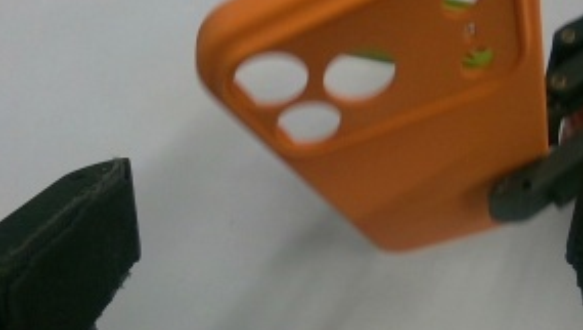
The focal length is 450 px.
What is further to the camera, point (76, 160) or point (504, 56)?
point (76, 160)

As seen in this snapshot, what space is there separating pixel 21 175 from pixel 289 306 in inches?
6.06

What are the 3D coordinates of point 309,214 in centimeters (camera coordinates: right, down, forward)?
(1.0, 2.7, 24.5)

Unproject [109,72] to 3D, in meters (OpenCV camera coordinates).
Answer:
(-0.114, -0.058, 0.281)

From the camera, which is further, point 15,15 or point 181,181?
point 15,15

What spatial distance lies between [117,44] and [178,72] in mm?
47

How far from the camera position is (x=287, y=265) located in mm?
228

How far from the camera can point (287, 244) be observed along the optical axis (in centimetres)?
23.4

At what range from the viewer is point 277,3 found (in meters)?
0.096

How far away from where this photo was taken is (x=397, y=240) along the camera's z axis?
0.175 metres

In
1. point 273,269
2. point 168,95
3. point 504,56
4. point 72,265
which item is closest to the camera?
point 72,265

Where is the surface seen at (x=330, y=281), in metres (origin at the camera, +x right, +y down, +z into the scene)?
(0.020, 0.059, 0.226)

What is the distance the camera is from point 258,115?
11.8 cm

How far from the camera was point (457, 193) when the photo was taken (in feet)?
0.503

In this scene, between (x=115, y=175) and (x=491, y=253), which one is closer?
(x=115, y=175)

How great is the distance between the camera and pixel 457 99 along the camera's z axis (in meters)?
0.116

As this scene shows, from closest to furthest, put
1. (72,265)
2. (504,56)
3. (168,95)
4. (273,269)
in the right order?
(72,265) → (504,56) → (273,269) → (168,95)

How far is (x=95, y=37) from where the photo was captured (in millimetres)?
296

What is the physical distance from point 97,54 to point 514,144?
10.04 inches

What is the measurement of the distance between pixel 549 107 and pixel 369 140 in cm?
8.5

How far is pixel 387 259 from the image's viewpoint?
9.32 inches

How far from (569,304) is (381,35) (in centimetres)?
21.7

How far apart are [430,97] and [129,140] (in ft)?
0.626
